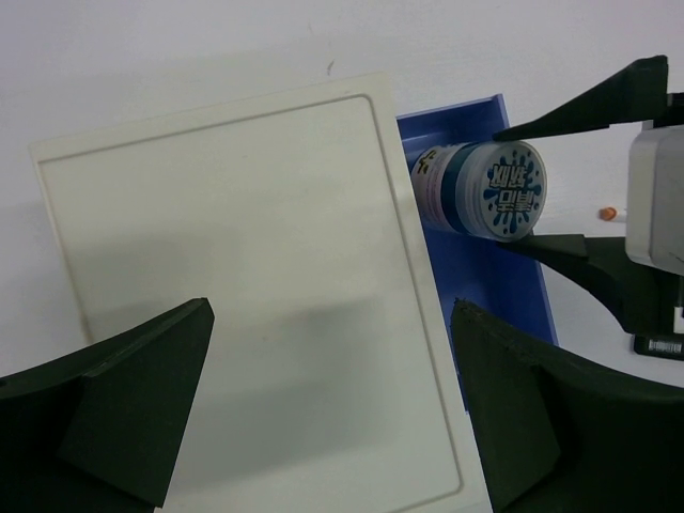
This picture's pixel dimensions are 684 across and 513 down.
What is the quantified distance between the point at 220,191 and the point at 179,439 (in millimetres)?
115

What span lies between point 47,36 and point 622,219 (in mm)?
529

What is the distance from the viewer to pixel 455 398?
0.708ft

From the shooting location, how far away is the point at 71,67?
1.102 ft

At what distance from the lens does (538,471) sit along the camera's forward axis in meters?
0.082

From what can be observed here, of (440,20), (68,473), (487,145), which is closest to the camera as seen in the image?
(68,473)

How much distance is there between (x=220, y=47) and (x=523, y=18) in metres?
0.276

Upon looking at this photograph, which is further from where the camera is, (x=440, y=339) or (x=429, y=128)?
(x=429, y=128)

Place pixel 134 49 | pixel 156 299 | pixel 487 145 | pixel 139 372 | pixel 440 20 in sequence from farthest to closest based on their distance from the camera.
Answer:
pixel 440 20, pixel 134 49, pixel 487 145, pixel 156 299, pixel 139 372

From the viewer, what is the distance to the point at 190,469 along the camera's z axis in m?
0.200

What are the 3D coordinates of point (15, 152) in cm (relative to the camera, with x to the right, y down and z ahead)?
(-26.4, -8.4, 33.1)

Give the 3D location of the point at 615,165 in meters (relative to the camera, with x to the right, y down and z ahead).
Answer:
(0.259, -0.088, 0.399)

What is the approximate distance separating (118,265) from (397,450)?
164 millimetres

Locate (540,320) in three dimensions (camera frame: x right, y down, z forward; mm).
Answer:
(150, 49, 322)

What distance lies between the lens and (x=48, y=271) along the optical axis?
1.098 ft

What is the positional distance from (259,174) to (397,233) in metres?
0.074

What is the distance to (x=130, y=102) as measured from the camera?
342mm

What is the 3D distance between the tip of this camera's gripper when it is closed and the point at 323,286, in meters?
0.058

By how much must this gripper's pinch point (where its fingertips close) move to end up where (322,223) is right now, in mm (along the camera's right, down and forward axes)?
(-5, -35, 57)

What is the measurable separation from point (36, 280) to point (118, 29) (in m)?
0.215

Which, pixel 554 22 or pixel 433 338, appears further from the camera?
pixel 554 22

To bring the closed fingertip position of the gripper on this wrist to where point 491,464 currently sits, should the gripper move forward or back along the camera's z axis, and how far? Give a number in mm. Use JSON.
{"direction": "back", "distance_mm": 40}

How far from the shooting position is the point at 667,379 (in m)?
0.408

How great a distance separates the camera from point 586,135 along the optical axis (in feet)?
1.294

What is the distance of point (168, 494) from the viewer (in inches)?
7.82

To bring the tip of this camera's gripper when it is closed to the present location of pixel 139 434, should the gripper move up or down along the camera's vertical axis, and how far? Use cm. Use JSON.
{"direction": "down", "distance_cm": 2.4}

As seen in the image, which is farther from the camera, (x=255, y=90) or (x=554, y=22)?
(x=554, y=22)
